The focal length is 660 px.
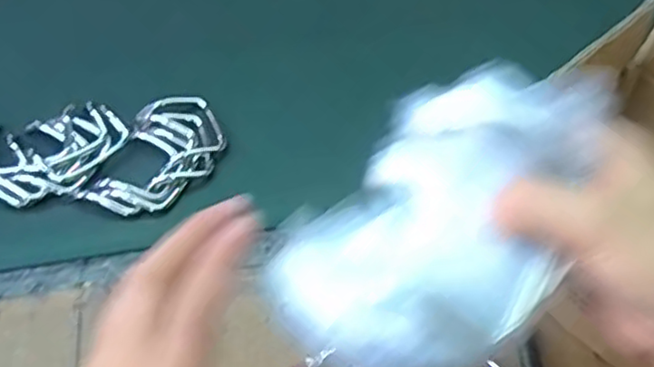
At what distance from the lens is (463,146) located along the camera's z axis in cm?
29.1

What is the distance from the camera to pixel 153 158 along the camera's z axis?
2.318 feet

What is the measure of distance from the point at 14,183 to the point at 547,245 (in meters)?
0.550

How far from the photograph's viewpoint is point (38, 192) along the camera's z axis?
2.125 feet

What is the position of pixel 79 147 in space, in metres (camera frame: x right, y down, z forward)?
(-0.248, -0.037, 0.677)

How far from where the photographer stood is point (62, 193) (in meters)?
0.644

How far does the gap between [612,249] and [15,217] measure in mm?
567

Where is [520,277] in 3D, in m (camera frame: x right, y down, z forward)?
(0.077, 0.037, 0.262)

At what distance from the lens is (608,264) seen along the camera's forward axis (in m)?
0.242

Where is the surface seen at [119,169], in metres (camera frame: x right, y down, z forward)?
(-0.211, -0.014, 0.688)

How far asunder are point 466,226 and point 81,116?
1.728ft

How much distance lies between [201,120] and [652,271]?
1.724 ft

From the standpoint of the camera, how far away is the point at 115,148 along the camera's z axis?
67.1cm

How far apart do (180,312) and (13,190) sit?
1.468 ft

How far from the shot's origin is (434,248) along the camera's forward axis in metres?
0.284

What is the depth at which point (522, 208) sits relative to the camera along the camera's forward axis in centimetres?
26.6

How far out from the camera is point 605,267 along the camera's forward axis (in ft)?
0.797
